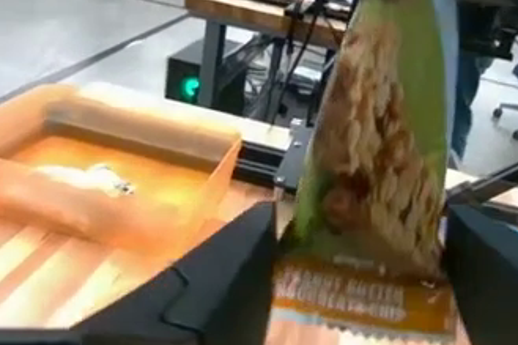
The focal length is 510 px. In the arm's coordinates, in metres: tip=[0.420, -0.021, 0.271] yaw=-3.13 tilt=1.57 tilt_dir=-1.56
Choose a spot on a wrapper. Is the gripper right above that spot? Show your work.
Wrapper: pixel (361, 282)
Where the gripper would land: (372, 232)
Offset right in the picture ≈ -0.002 m
Offset up in the picture ≈ -0.012 m
Picture right, in the arm's axes = (cos(yaw), sin(yaw)) = (cos(-3.13), sin(-3.13)) = (-1.000, -0.012)
Picture up, in the arm's axes = (-sin(yaw), cos(yaw)) = (0.012, -1.000)
Move = offset right · picture right + offset up · picture up = -0.002 · (-1.000, -0.012) + (-0.012) · (0.012, -1.000) = (0.002, 0.012) m
New position = tip + move = (0.420, -0.021) + (0.002, 0.012) = (0.422, -0.009) m
Length of the move = √(0.002² + 0.012²) = 0.012 m
Lined up (within 0.02 m)? 0.012 < 0.02, so yes
